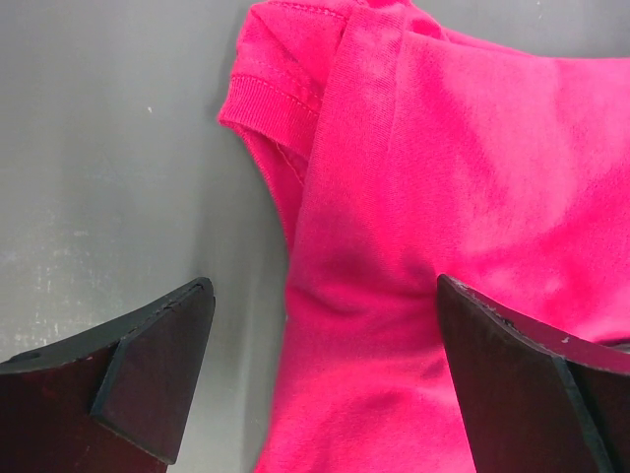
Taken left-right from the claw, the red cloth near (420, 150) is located 36mm right.
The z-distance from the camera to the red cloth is 143mm.
